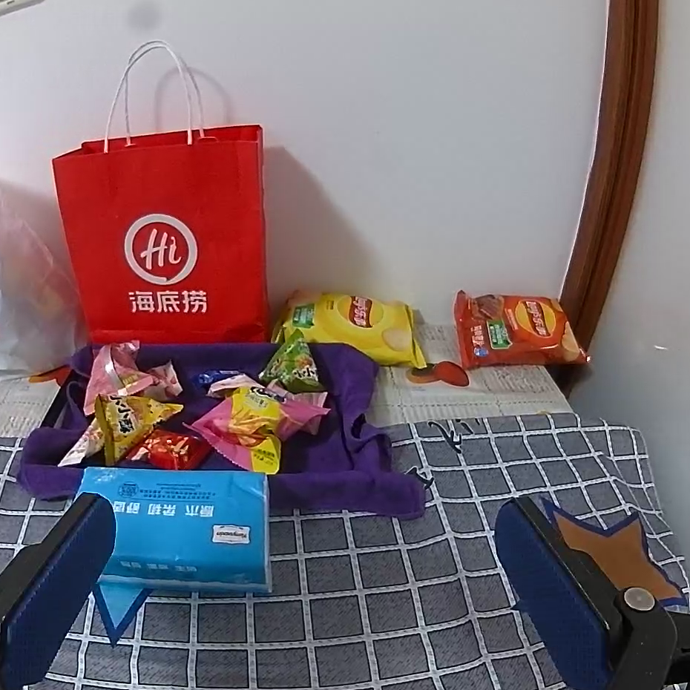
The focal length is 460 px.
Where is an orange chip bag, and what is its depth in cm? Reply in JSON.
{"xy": [501, 330], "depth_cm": 57.2}
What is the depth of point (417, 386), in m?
0.540
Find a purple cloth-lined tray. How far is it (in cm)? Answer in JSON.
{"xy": [340, 467], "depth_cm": 41.5}
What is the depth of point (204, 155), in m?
0.404
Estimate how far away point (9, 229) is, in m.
0.436
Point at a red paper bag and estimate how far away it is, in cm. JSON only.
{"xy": [162, 217], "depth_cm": 44.5}
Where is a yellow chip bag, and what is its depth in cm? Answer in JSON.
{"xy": [372, 327], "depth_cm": 56.6}
